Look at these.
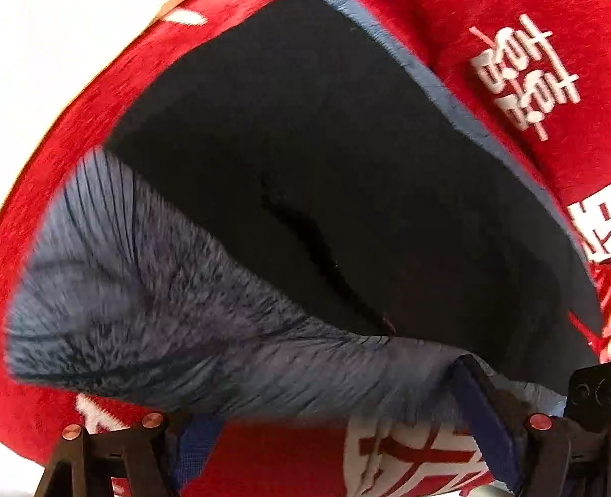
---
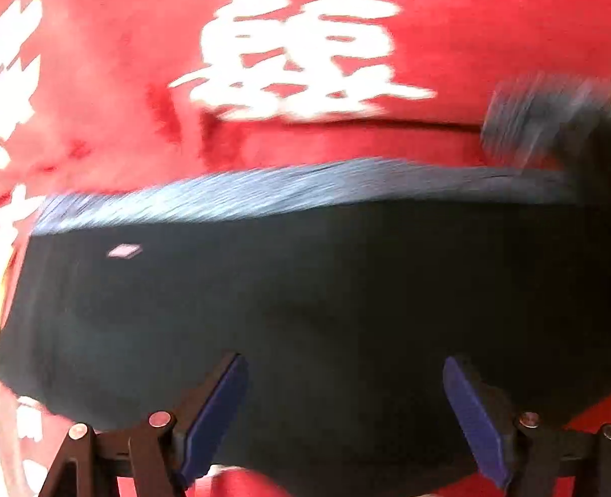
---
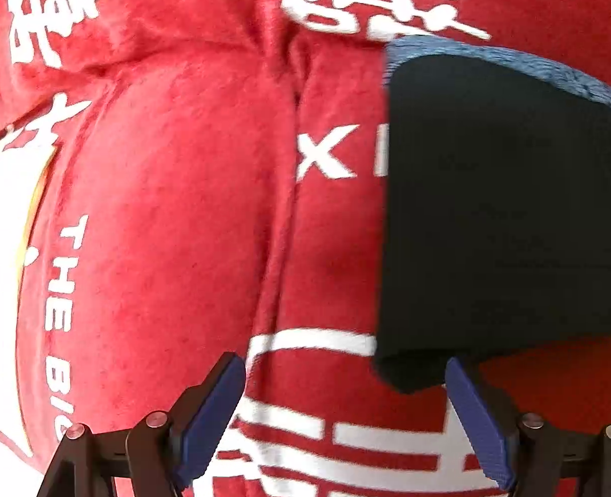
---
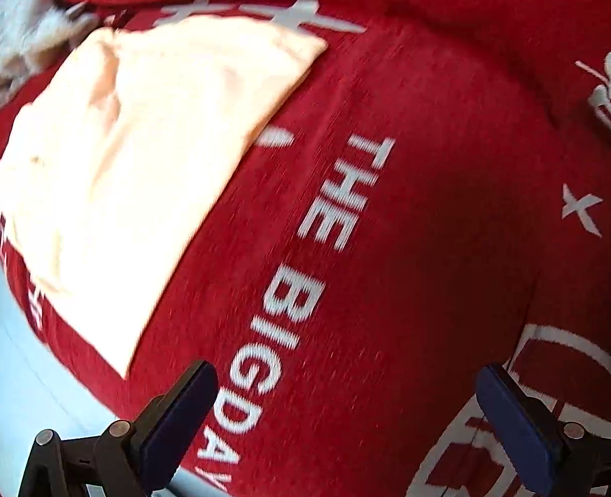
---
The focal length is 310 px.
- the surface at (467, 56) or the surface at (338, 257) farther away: surface at (467, 56)
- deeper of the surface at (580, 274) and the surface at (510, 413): surface at (580, 274)
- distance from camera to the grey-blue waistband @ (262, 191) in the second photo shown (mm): 282
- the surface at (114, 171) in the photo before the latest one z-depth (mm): 251
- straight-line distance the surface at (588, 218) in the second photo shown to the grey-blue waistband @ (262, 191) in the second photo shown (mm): 356
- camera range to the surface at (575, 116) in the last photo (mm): 249
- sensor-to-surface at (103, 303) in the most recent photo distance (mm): 236
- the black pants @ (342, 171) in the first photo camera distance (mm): 178
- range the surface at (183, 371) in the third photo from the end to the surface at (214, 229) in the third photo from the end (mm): 133
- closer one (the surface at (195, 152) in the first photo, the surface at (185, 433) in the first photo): surface at (185, 433) in the first photo
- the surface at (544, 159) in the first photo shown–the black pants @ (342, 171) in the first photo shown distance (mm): 409
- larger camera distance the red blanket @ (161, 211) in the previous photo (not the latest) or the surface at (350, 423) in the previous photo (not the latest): red blanket @ (161, 211) in the previous photo (not the latest)
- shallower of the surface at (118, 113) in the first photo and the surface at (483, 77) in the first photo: surface at (118, 113) in the first photo
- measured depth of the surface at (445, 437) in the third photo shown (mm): 152
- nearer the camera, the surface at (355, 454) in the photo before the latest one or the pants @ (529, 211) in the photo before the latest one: pants @ (529, 211) in the photo before the latest one
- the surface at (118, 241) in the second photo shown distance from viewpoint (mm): 297
